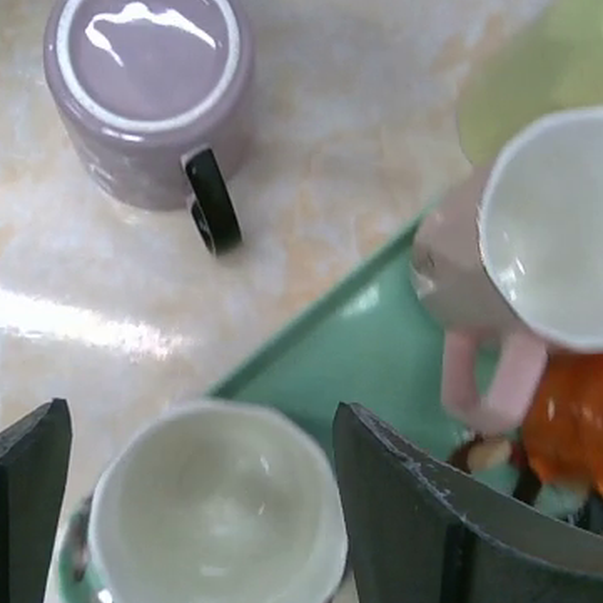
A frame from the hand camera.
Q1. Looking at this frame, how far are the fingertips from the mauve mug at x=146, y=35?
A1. 169 millimeters

